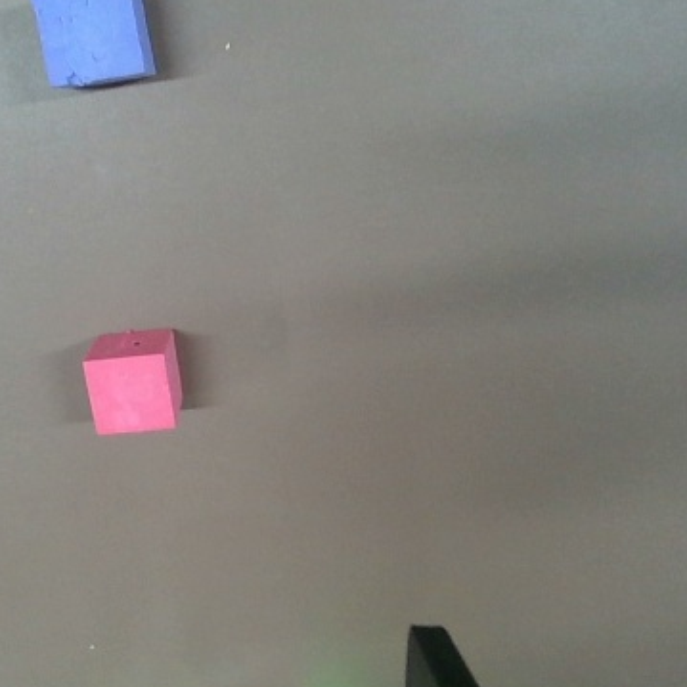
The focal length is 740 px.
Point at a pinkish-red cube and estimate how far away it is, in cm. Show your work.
Pixel: (134, 383)
Edge pixels: (127, 331), (138, 434)
Span in the image = sqrt((138 - 127)^2 + (434 - 331)^2) = 104 px
Real span ≈ 8.0 cm
Distance = focal length * real span / span in the image = 740 * 8.0 / 104 = 56.9 cm
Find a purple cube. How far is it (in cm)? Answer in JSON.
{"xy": [92, 29], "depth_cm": 45.2}
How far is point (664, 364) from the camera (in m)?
0.585
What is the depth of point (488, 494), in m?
0.631
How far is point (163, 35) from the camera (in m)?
0.505
